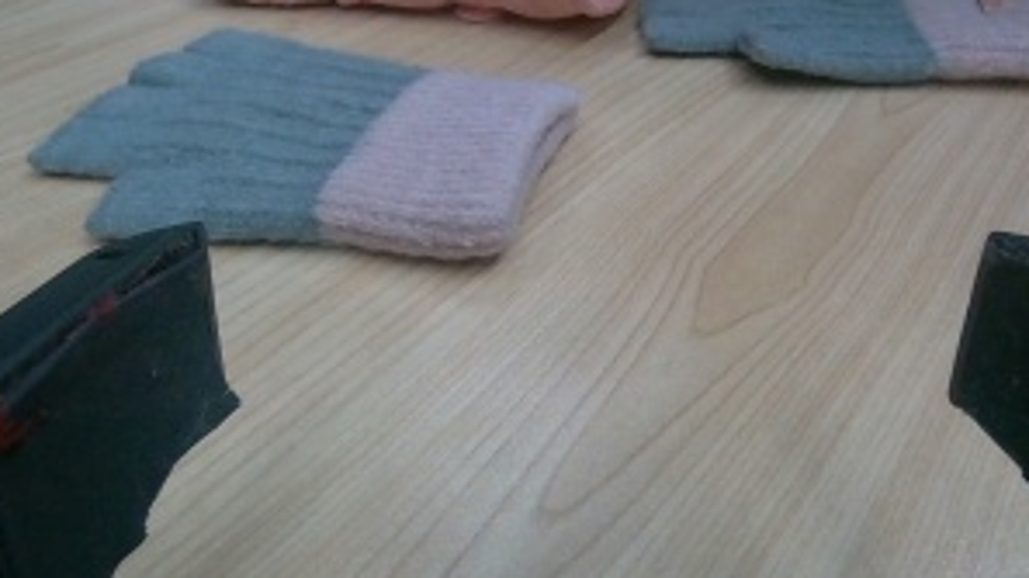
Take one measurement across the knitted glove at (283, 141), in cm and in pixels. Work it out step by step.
Actual span ≈ 15.5 cm
Endpoints: (62, 128), (549, 157)
Span in pixels = √((549 - 62)² + (157 - 128)²) = 488 px
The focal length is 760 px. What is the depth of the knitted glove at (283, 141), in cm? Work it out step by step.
Depth = focal length · actual span / span in pixels = 760 · 15.5 / 488 = 24.1 cm
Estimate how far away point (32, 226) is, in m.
0.211
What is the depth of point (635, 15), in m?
0.319
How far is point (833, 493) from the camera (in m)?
0.142
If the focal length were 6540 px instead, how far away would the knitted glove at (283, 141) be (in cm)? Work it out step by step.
Depth = focal length · actual span / span in pixels = 6540 · 15.5 / 488 = 207.7 cm
